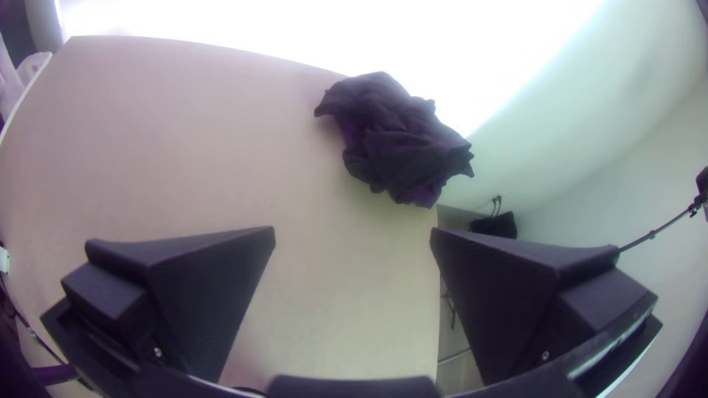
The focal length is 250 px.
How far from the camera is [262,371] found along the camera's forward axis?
243 mm

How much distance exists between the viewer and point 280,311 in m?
0.297

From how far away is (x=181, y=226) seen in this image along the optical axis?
0.299 meters

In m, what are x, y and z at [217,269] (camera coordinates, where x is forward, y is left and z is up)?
(0.063, 0.040, -0.030)

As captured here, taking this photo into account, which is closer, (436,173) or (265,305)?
(265,305)

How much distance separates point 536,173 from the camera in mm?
1049

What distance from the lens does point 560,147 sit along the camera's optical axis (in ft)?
2.816

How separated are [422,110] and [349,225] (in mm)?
252

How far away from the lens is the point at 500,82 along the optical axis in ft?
2.158

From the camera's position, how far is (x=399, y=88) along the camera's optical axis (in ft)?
1.623

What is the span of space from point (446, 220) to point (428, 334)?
1.216 m

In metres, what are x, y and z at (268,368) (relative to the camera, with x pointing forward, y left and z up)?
(0.248, 0.116, -0.270)

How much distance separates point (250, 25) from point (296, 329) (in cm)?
68.9

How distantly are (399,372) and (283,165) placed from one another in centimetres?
39.0

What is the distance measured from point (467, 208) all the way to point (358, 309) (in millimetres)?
1297

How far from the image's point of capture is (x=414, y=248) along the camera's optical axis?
16.23 inches

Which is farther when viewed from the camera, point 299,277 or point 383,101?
point 383,101

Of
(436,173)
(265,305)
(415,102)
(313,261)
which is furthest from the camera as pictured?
(415,102)

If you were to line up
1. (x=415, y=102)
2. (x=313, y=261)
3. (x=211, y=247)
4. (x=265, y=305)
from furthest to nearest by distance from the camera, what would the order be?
(x=415, y=102) → (x=313, y=261) → (x=265, y=305) → (x=211, y=247)

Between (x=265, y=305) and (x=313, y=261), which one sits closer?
(x=265, y=305)

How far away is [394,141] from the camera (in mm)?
383

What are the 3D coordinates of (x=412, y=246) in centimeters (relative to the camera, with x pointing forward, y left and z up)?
(41.3, -9.9, -13.3)

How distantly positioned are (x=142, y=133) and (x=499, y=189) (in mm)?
1464
